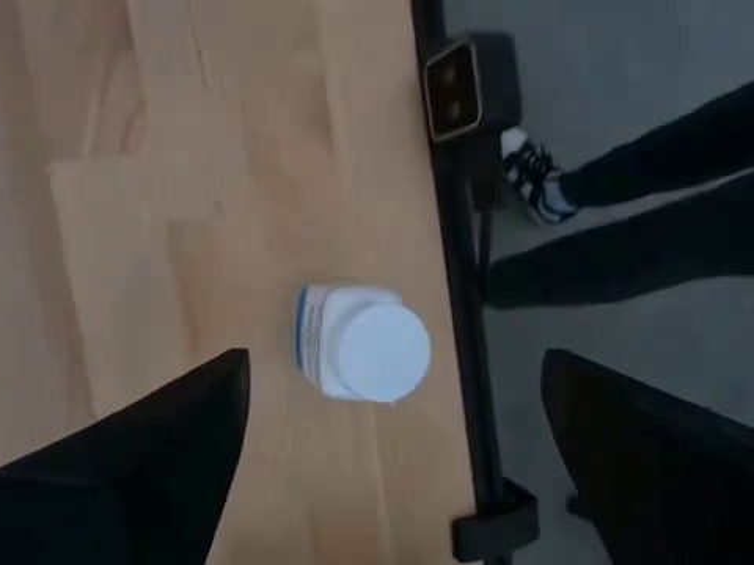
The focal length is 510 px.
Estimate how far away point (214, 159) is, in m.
0.256
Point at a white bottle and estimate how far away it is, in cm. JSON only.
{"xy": [360, 341], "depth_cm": 19.9}
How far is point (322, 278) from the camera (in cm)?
27.9
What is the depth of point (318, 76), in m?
0.273
